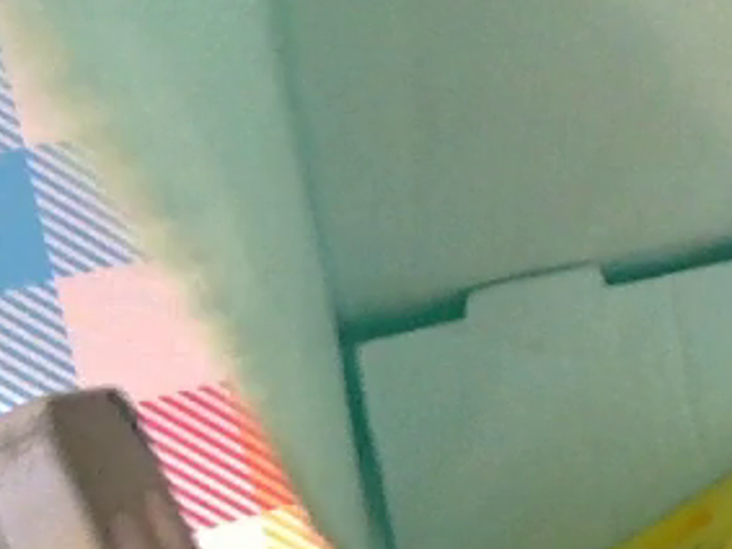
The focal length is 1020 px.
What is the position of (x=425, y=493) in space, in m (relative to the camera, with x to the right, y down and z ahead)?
(0.008, 0.030, 0.139)

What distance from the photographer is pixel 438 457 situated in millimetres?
139

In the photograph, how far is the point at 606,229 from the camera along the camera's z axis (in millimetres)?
132

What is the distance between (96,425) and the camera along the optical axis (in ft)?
0.449

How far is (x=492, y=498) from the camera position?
139 millimetres

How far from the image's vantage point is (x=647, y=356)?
13.8cm

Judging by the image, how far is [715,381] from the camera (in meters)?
0.138

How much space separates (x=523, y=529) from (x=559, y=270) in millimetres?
36

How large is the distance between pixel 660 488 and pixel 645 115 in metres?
0.054

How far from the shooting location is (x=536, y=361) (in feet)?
0.454

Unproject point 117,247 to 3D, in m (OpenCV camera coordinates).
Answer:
(-0.157, -0.018, 0.666)

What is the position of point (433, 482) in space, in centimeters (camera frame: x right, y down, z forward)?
(0.9, 2.8, 13.9)

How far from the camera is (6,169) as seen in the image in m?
0.663

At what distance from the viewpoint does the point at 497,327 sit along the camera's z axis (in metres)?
0.139

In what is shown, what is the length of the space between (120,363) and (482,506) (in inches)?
21.48
